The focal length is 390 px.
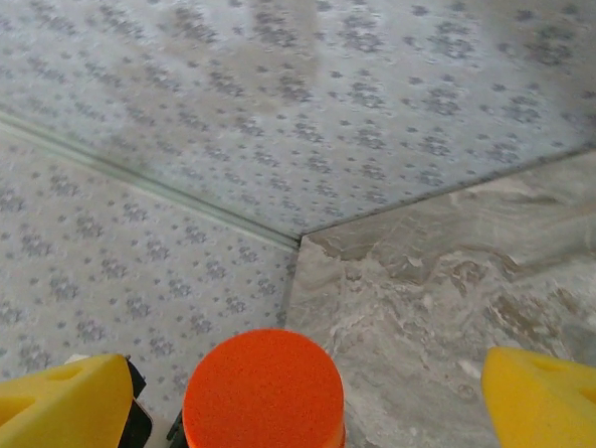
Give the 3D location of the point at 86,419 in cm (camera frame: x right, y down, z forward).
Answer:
(-4.2, 3.9, 7.8)

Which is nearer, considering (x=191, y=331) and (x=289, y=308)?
(x=191, y=331)

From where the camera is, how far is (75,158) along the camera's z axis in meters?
0.729

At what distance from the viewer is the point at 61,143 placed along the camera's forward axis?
70.9cm

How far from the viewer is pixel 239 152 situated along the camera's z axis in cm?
64.3

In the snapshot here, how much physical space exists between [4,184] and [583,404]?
0.817 m

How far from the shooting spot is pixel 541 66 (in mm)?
373

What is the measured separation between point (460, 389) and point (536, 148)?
312mm

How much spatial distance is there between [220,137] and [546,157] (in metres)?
0.456

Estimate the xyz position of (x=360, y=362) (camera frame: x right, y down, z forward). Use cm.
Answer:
(10.0, 22.1, 62.6)

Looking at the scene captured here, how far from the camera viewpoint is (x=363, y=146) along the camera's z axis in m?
0.557

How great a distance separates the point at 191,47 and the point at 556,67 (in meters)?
0.381

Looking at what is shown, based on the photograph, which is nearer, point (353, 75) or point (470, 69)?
point (470, 69)

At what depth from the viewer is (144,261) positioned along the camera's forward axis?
770 millimetres

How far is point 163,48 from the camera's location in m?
0.455

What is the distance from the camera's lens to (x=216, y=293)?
33.05 inches

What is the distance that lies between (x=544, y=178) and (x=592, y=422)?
19.91 inches

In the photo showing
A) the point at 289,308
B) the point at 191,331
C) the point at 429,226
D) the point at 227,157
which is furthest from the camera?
the point at 289,308

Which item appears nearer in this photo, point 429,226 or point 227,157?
point 429,226

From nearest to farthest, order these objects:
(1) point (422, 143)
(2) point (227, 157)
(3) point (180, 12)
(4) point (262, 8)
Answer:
(4) point (262, 8), (3) point (180, 12), (1) point (422, 143), (2) point (227, 157)

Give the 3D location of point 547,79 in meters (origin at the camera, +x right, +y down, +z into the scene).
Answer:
(0.248, -0.144, 0.383)

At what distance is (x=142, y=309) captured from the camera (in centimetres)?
75.0

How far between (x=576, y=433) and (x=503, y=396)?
0.072 feet
